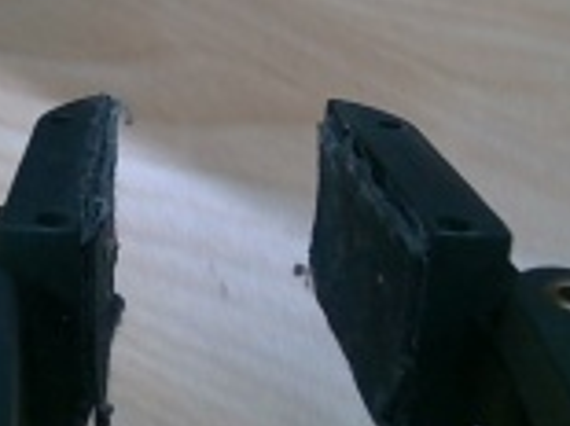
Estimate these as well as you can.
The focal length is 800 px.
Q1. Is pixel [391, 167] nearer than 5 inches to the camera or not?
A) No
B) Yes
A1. B)

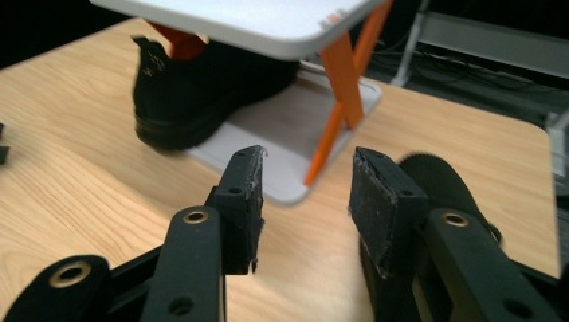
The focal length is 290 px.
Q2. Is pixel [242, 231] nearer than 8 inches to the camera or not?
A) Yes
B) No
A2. A)

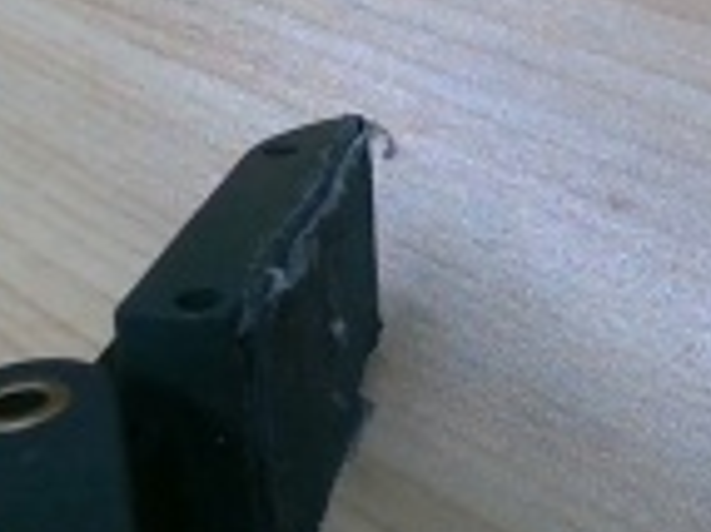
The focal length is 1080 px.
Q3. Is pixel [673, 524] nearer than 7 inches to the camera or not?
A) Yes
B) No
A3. A)

